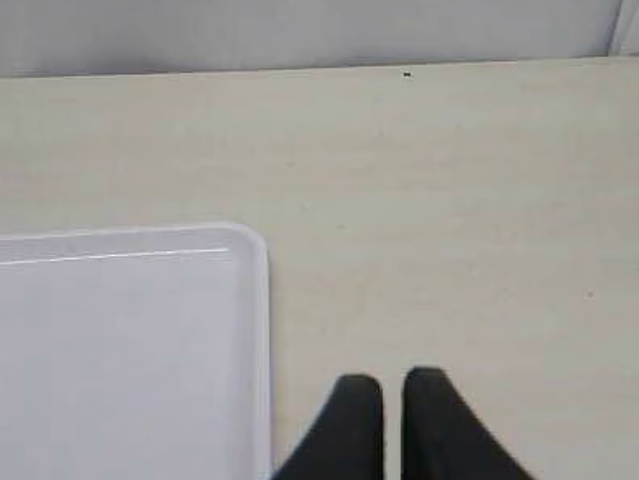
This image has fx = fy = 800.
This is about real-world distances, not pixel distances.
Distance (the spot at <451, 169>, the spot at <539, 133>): 9.0 cm
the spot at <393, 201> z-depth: 52.7 cm
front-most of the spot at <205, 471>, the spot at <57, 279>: The spot at <205, 471>
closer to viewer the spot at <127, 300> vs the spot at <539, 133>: The spot at <127, 300>
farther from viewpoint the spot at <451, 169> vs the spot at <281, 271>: The spot at <451, 169>
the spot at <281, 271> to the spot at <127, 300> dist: 8.7 cm
